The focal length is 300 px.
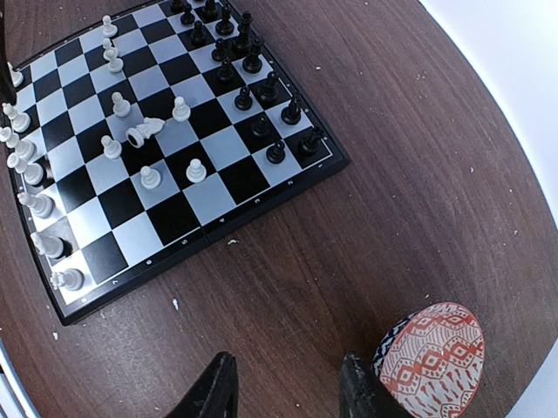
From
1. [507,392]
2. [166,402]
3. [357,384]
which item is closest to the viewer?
[357,384]

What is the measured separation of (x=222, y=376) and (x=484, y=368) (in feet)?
1.15

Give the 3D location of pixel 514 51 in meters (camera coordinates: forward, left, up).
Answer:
(0.319, -0.361, 0.242)

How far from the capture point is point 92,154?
210 millimetres

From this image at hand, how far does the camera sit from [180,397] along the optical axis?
7.72 inches

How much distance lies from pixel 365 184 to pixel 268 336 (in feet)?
0.54

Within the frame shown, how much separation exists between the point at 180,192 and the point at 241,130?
0.07m

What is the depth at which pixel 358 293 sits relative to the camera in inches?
9.82

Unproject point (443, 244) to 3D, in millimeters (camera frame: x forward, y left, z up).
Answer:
(282, -170, -40)

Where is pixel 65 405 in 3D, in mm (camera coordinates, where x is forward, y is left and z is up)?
(168, 189, -173)

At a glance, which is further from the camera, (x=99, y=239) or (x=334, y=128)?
(x=334, y=128)

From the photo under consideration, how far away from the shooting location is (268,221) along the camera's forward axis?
9.74 inches

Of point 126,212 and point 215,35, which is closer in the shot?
point 126,212

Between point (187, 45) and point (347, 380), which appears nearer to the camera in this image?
point (347, 380)

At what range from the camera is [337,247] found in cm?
25.5

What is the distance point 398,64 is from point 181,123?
0.908 ft

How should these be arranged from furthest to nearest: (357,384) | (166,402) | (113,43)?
(113,43) → (166,402) → (357,384)

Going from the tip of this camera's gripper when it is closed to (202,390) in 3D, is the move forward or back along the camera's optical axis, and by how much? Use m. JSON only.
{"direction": "back", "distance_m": 0.026}

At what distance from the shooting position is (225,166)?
233mm

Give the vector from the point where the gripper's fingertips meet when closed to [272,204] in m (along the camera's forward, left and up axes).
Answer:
(0.144, 0.010, 0.057)

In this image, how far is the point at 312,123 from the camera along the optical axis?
261mm

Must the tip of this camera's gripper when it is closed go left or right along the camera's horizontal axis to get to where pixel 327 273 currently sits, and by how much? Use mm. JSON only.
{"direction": "right", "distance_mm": 36}

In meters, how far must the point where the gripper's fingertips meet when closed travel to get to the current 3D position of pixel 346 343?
0.17

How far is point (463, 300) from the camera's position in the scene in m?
0.27

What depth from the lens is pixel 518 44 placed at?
307 mm

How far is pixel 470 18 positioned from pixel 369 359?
1.708ft

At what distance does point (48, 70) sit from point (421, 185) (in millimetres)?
413
